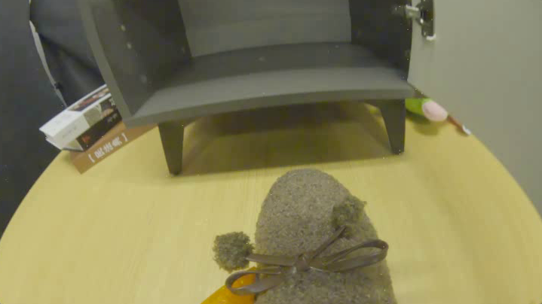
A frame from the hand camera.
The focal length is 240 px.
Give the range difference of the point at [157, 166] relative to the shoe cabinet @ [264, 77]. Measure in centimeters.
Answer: About 7.8 cm further away.
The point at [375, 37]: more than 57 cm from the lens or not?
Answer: No.
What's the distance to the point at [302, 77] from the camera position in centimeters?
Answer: 30.8 cm.
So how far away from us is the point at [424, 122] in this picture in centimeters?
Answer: 44.1 cm from the camera.
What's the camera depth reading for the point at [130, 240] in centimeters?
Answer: The depth is 26.1 cm.
